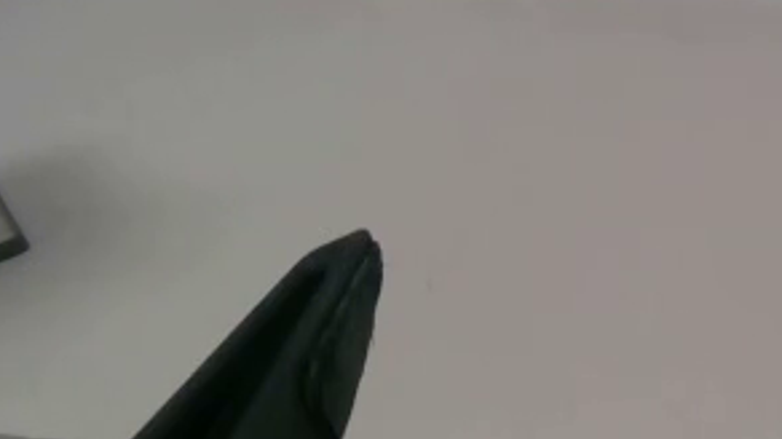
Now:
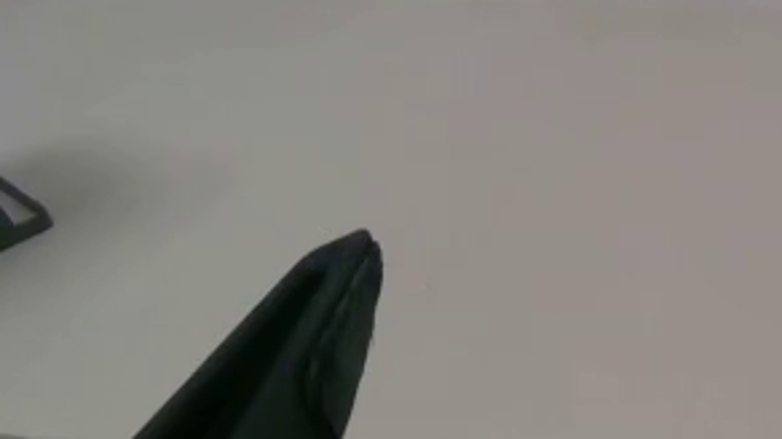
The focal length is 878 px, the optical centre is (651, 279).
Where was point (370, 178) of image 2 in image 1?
[370, 178]
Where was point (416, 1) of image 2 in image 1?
[415, 0]
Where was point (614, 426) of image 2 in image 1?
[614, 427]
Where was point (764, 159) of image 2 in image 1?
[764, 159]
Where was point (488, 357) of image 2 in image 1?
[488, 358]
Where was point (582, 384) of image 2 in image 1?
[582, 384]
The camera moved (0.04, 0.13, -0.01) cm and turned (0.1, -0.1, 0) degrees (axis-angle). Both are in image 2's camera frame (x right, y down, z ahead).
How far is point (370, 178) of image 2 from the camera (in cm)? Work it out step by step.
In image 1: (370, 178)
Lens distortion: small
Without the rotation = (370, 178) rotated by (-0.1, 0.1, 0) degrees = (372, 180)
Parallax in x = 372 - 370 = 2 px, too small to triangulate
Depth by eye ~ 53.1 cm
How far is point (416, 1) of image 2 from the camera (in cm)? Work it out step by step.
In image 1: (415, 0)
Lens distortion: small
Without the rotation = (415, 0) rotated by (-0.1, 0.1, 0) degrees = (417, 2)
Parallax in x = 417 - 416 = 1 px, too small to triangulate
Depth by eye ~ 74.9 cm
